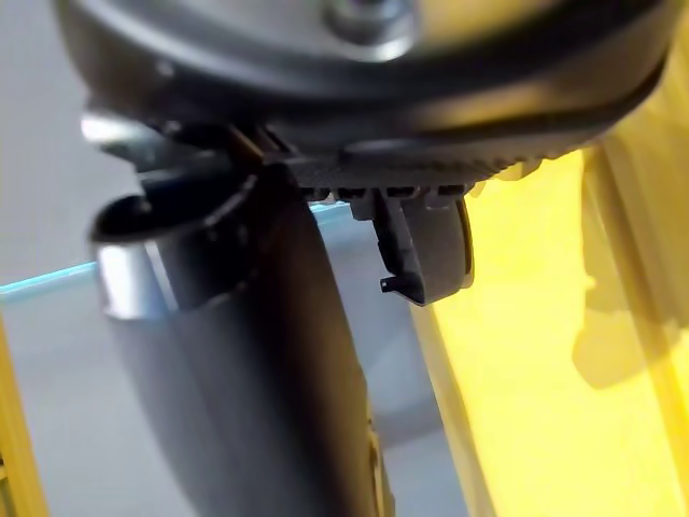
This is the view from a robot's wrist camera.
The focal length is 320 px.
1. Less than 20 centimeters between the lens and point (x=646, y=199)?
yes
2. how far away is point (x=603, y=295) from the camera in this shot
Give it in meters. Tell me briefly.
Point (x=603, y=295) sits 0.12 meters from the camera.
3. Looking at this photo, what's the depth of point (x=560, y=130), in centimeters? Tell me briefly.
In this image, the depth of point (x=560, y=130) is roughly 6 centimeters.
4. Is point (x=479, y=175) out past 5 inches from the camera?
no
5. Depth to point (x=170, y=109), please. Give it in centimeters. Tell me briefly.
Seen from the camera, point (x=170, y=109) lies at a depth of 5 centimeters.
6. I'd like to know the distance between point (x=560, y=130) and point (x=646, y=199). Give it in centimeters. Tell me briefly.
As the crow flies, point (x=560, y=130) to point (x=646, y=199) is 6 centimeters.
